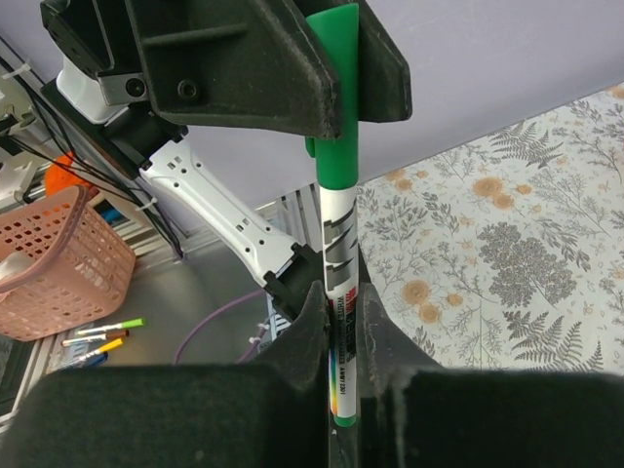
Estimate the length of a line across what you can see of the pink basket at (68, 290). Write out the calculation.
Real span ≈ 24.1 cm
Opposite edges: (6, 214), (53, 333)
Span in the image = √((53 - 6)² + (333 - 214)²) = 128 px
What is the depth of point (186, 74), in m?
0.13
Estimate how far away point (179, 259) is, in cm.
79.0
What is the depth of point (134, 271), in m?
0.81
